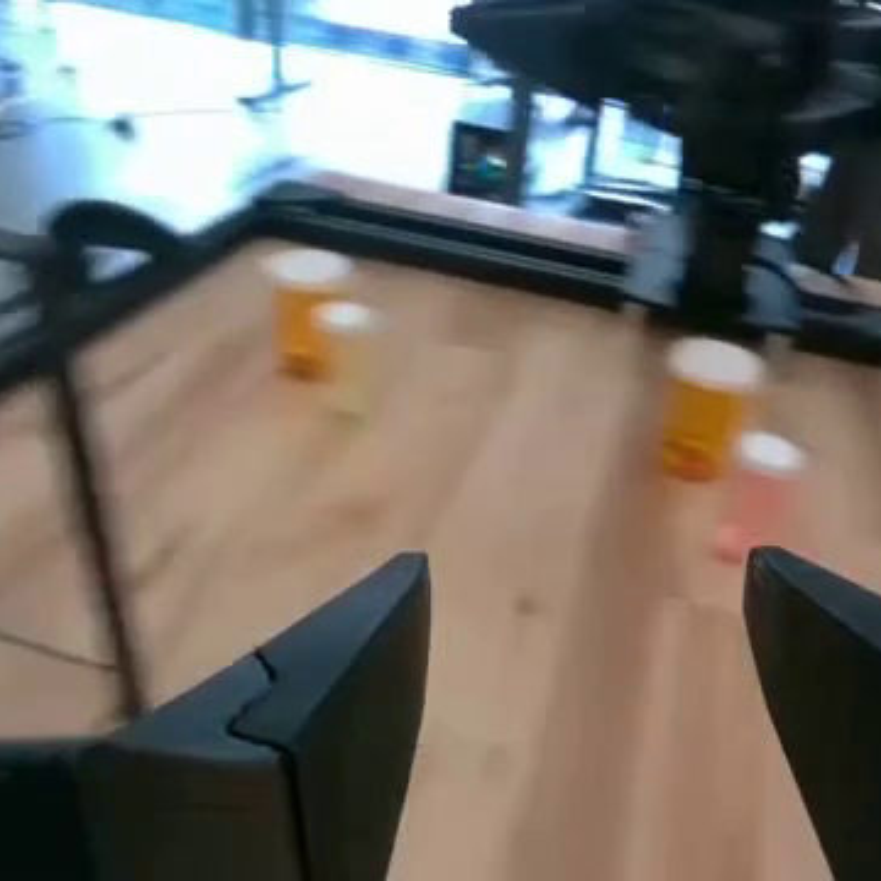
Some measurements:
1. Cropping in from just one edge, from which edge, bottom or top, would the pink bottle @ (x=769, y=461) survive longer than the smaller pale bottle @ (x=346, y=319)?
top
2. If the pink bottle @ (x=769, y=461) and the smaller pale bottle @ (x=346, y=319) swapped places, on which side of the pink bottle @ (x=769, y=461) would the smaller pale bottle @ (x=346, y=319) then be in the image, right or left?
right
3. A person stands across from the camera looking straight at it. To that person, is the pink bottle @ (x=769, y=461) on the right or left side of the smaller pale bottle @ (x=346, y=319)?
left
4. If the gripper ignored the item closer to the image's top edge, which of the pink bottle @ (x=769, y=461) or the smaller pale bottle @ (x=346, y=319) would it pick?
the pink bottle
